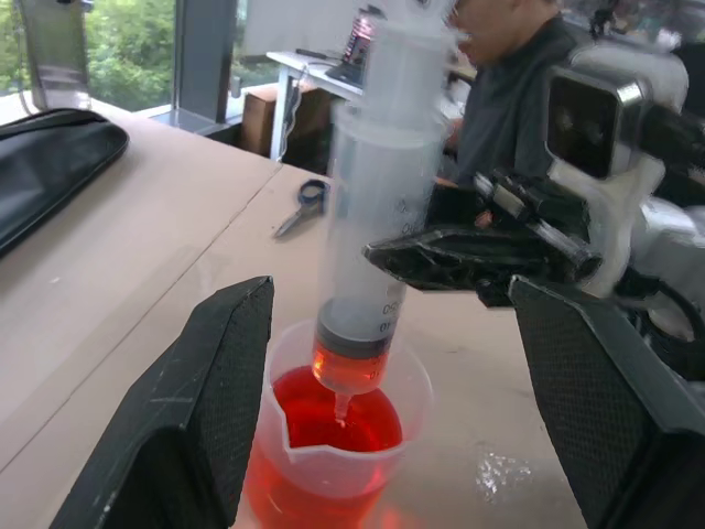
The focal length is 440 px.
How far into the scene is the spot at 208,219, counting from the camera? 45.6 cm.
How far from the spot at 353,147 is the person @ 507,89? 83.9 cm.
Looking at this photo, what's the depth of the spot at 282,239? 47.0 cm.
